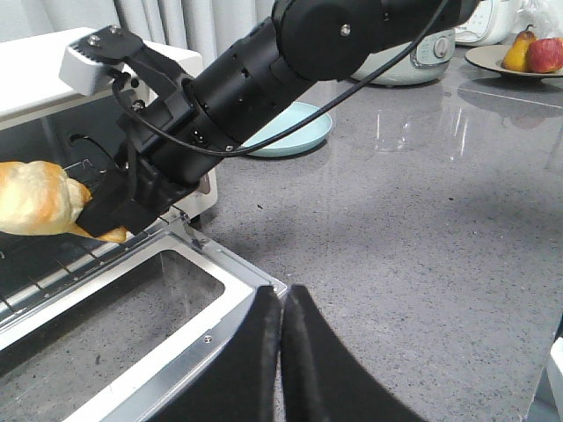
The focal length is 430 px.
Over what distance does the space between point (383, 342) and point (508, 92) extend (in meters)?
0.672

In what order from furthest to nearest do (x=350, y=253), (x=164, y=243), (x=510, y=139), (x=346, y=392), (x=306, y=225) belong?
1. (x=510, y=139)
2. (x=306, y=225)
3. (x=350, y=253)
4. (x=164, y=243)
5. (x=346, y=392)

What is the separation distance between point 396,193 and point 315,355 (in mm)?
507

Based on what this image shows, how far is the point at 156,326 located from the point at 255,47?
0.262 m

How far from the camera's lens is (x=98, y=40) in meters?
0.265

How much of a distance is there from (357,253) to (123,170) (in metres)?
0.265

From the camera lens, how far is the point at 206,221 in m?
0.526

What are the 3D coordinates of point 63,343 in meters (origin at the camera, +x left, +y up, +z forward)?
(0.189, -0.130, 0.380)

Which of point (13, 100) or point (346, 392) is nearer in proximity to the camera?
point (346, 392)

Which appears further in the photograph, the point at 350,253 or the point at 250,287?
the point at 350,253

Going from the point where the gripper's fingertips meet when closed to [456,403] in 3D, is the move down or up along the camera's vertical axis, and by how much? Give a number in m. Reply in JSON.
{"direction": "down", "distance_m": 0.122}

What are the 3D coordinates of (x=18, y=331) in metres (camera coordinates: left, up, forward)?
(0.210, -0.110, 0.347)

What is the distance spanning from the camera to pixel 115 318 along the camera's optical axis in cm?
40.1

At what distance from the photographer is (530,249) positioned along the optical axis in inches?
18.33

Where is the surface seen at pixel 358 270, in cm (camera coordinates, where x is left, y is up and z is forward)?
(-7.8, -7.9, 44.6)

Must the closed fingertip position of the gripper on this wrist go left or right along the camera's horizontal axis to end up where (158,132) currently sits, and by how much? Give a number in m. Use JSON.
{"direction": "left", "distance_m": 0.078}

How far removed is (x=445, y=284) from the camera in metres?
0.426

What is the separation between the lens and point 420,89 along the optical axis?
0.881m

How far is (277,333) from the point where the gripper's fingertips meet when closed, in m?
0.029

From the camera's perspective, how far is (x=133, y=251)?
0.425m

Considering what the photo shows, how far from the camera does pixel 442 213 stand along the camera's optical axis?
0.526m

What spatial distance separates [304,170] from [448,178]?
0.642 ft

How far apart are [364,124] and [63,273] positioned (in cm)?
52.5

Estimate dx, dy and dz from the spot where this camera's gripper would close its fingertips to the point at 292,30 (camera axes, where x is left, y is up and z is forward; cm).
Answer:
(-0.6, 12.6, 13.3)

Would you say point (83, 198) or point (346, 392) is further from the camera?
point (83, 198)

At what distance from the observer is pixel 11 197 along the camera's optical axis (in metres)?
0.293

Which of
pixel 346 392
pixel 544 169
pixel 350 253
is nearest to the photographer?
pixel 346 392
